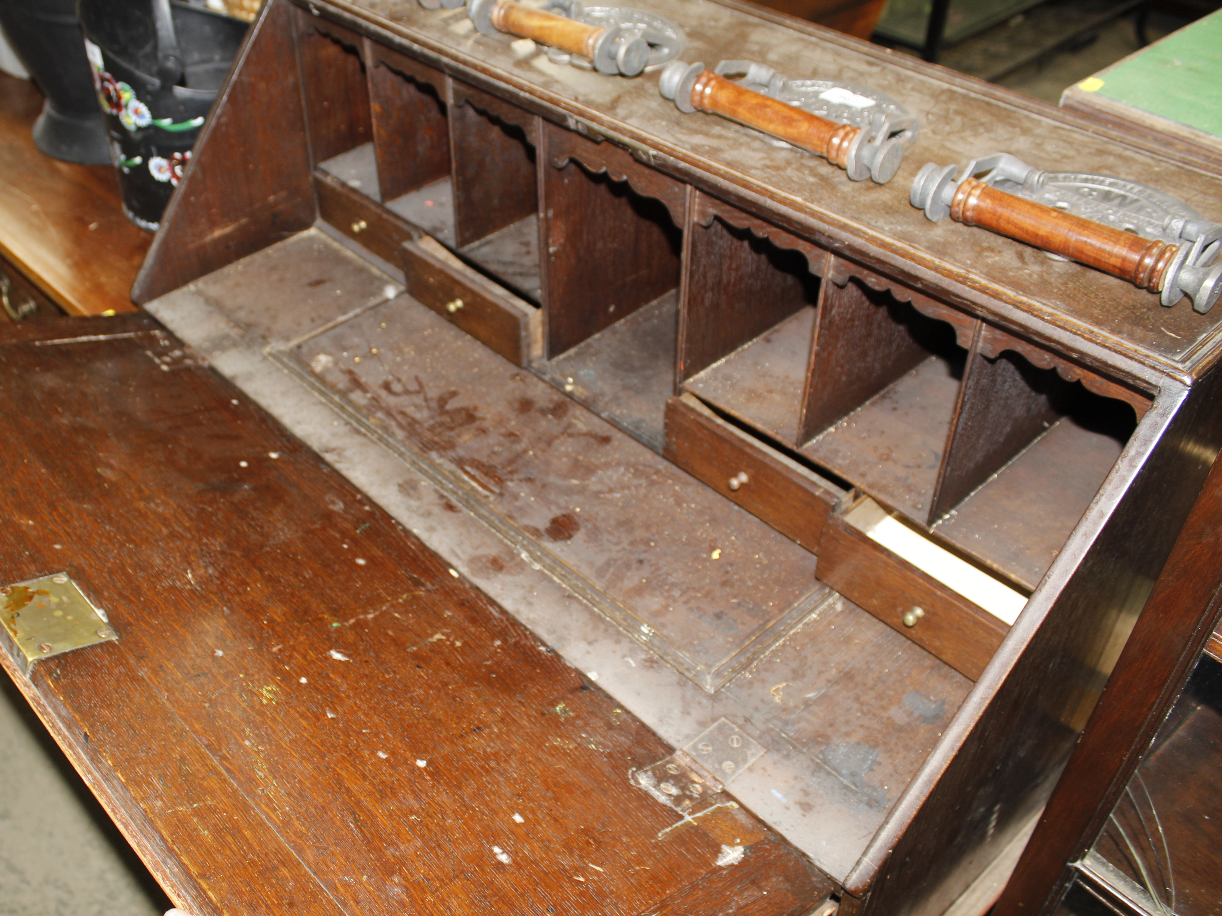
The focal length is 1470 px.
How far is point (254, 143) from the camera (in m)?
1.55
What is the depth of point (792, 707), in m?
1.11
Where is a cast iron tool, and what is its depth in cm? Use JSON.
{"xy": [801, 114], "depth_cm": 108.5}
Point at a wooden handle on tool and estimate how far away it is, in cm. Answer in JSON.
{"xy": [1065, 234], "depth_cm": 95.6}
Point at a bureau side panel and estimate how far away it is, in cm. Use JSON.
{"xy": [239, 167], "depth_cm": 155.6}
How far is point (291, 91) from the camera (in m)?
1.54
